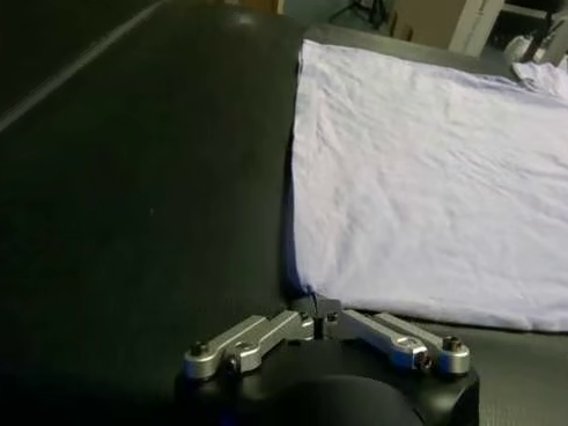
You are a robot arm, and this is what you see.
Prompt: Estimate the camera's range to the shirt located at (472, 197). Tell me briefly.
Response: 330 millimetres or so.

Prompt: How far back from the lens is the spot at (104, 76)? Tell me briefly.
Response: Roughly 389 millimetres.

Prompt: I want the depth gap: how far behind the spot at (125, 345) is the spot at (155, 182)? Tell me briefly.
Response: Something like 90 millimetres.

